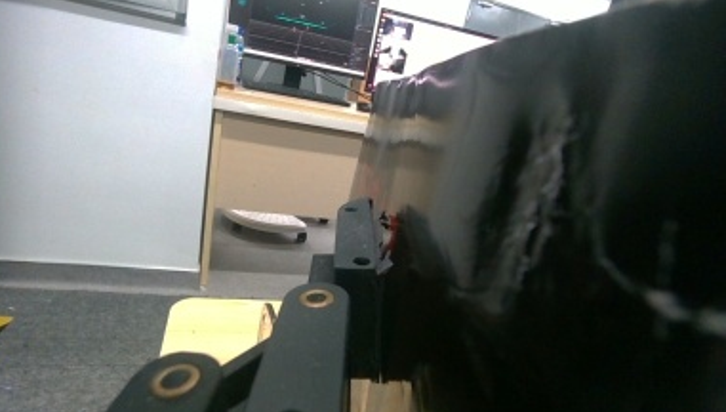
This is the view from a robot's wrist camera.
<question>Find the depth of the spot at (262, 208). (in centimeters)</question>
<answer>149.8 cm</answer>
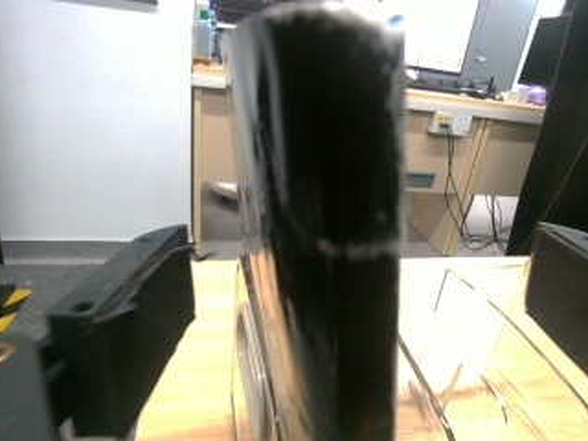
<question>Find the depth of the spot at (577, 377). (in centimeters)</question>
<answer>37.9 cm</answer>
